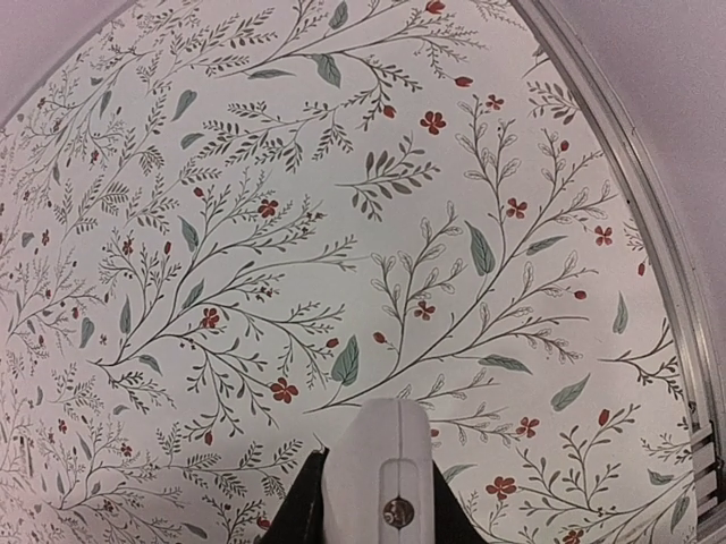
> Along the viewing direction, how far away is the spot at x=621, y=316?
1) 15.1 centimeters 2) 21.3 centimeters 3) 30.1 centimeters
2
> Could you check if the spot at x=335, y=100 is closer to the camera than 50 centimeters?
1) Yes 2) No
1
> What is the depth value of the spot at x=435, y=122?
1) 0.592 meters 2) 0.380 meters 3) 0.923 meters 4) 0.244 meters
4
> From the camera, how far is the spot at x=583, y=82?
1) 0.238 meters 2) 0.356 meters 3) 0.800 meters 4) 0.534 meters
1
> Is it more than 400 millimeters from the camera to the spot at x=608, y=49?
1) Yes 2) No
2
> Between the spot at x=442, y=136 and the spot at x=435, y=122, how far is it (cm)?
1.1 centimeters
